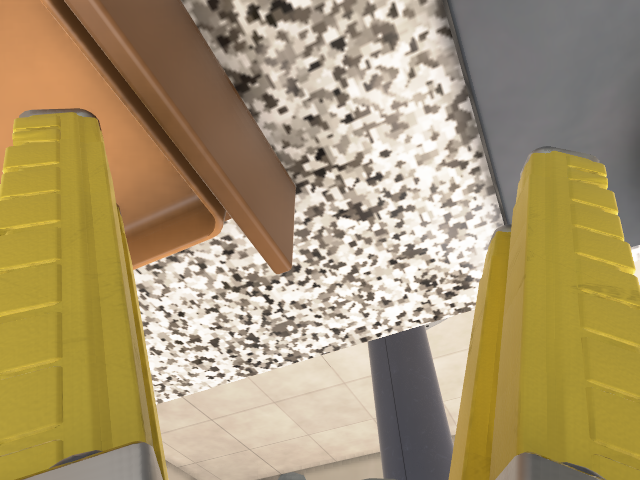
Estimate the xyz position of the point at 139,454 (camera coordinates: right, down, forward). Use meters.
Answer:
(-0.022, 0.026, 0.056)

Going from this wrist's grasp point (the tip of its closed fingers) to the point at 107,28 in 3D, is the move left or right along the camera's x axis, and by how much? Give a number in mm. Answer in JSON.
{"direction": "left", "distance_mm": 53}

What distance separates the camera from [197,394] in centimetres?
176.7

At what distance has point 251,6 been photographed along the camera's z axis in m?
0.17

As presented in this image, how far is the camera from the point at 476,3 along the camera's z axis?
0.15 metres

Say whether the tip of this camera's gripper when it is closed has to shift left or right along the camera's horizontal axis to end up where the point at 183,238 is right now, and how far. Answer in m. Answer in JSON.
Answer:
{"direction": "left", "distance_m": 0.057}

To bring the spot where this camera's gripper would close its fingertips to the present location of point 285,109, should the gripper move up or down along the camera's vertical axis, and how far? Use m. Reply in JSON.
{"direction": "up", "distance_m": 0.039}

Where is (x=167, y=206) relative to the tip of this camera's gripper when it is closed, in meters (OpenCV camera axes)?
(-0.070, 0.001, 0.068)

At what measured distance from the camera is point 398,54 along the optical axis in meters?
0.18

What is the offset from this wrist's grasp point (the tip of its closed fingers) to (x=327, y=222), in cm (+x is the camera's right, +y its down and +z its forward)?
(0.5, 0.8, 8.8)

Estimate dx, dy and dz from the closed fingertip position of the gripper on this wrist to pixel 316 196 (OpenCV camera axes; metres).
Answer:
(0.000, -0.005, 0.077)

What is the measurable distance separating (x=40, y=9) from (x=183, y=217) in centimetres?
9.3

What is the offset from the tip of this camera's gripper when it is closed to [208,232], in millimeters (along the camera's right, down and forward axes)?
(-45, 13, 42)

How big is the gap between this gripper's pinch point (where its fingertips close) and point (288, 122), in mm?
63

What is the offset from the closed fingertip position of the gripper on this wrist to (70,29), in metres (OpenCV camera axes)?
(-0.073, -0.046, -0.011)

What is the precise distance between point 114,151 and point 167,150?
48 mm

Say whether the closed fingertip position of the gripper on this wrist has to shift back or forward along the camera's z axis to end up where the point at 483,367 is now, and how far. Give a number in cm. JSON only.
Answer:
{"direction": "back", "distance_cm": 3.6}

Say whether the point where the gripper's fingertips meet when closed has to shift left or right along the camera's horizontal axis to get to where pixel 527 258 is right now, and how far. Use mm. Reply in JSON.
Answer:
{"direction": "right", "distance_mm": 45}

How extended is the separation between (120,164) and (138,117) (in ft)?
0.18

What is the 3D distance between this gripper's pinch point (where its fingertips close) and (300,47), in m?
0.07
